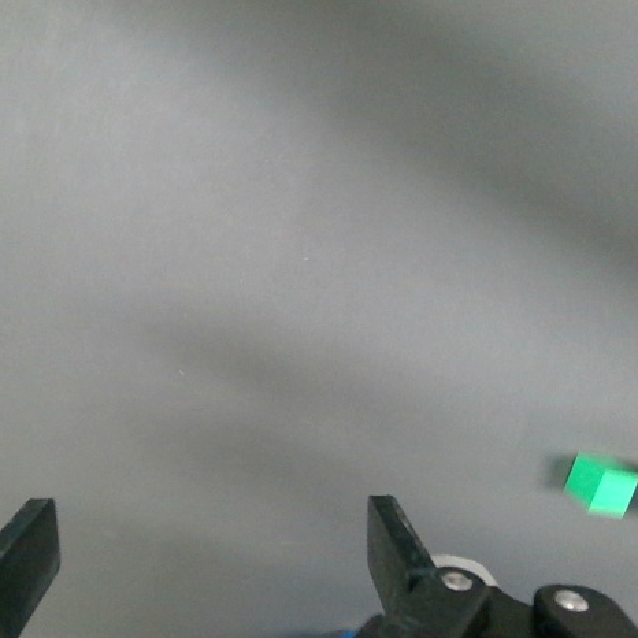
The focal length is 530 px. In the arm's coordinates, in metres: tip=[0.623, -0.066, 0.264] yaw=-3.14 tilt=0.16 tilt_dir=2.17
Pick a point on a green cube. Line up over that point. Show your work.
Green cube: pixel (601, 483)
Going straight down, the gripper lands at: (204, 336)
Error right in the picture ≈ 0.338 m
Error up in the picture ≈ -0.136 m
Picture right, in the arm's axes = (cos(yaw), sin(yaw)) = (cos(-3.14), sin(-3.14)) = (-1.000, -0.002)
Picture up, in the arm's axes = (-sin(yaw), cos(yaw)) = (0.002, -1.000)
Move = error right * picture right + error up * picture up = 0.338 * (-1.000, -0.002) + (-0.136) * (0.002, -1.000) = (-0.338, 0.135) m
Target = tip + move = (0.623, -0.066) + (-0.338, 0.135) = (0.285, 0.069) m
Length of the move = sqrt((-0.338)^2 + 0.135^2) = 0.364 m
Already lined up (within 0.02 m)? 0.364 >= 0.02, so no
